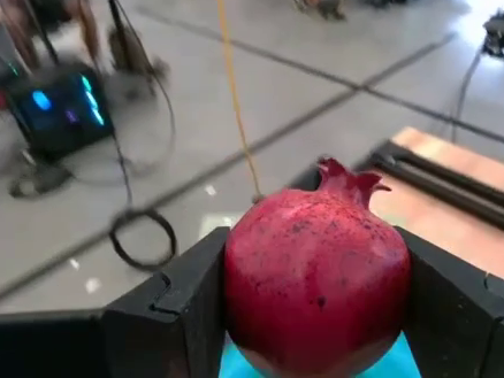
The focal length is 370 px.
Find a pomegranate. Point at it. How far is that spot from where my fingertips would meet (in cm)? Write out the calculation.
Where the fingertips would meet: pixel (310, 240), depth ≈ 11.0 cm
Pomegranate: pixel (318, 265), depth ≈ 7.5 cm
Forward = object depth - fingertip depth = 7.5 - 11.0 = -3.5 cm
Right of the fingertips ≈ -0.2 cm
Down from the fingertips ≈ -0.1 cm
Distance = √(forward² + right² + down²) = √((-3.5)² + (-0.2)² + (-0.1)²) = 3.5 cm
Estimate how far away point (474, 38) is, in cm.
372.7
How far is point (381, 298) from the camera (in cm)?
7.7
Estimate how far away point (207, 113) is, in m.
2.698
